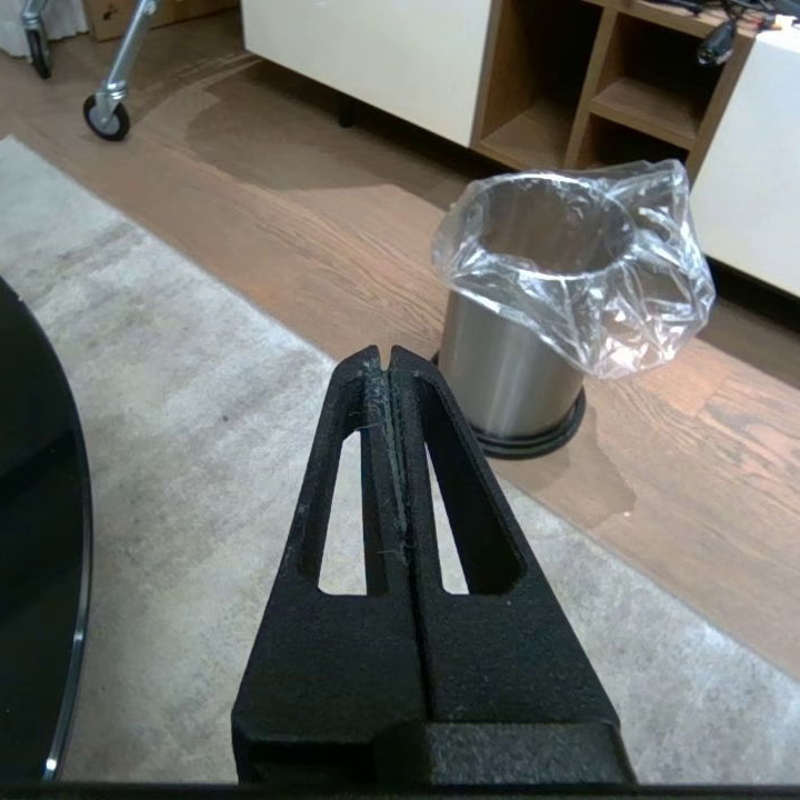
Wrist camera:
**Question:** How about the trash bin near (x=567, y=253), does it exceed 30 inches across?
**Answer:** nope

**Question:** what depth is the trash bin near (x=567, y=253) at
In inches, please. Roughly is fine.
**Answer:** around 37 inches

